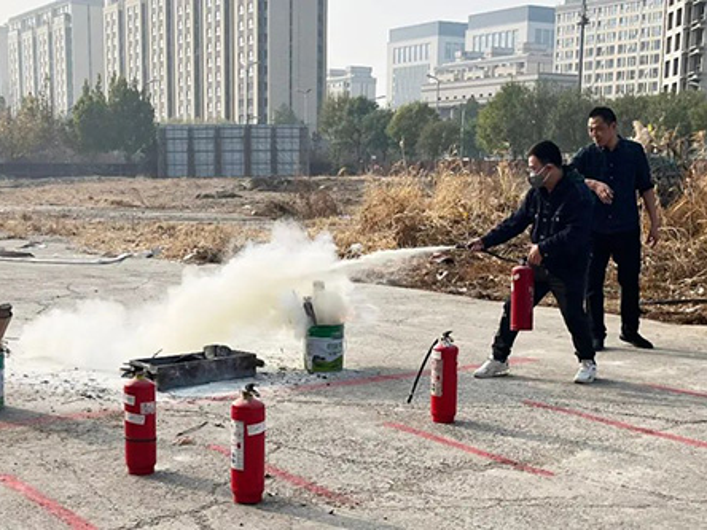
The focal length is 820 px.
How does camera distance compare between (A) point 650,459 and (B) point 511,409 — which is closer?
(A) point 650,459

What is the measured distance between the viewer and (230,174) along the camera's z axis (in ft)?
221

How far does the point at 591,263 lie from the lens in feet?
26.1

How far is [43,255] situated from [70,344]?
360 inches

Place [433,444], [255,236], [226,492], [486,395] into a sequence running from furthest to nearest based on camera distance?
[255,236] > [486,395] > [433,444] > [226,492]

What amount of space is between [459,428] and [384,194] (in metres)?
10.6

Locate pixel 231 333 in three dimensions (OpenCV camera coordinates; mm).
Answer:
(-1116, 627, 7501)

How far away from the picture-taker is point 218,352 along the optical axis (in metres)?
6.63

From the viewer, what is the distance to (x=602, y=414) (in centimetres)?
590

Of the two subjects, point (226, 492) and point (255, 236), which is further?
point (255, 236)

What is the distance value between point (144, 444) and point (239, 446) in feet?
2.23

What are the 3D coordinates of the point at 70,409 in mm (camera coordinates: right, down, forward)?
(-1992, 1022, 5717)

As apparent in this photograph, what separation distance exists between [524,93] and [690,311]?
59179 mm

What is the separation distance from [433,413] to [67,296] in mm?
6966

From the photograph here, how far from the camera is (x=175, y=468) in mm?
4632

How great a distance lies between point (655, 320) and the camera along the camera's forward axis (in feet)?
31.8

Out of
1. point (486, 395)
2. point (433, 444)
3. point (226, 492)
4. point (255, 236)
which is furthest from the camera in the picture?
point (255, 236)

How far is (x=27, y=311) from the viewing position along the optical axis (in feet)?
32.3

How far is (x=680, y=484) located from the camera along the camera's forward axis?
4583 millimetres

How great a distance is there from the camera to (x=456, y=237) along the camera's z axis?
1434 cm

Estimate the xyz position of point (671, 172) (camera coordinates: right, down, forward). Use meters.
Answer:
(5.35, -1.56, 14.23)

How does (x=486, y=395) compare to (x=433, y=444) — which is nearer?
(x=433, y=444)

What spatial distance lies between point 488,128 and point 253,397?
220ft
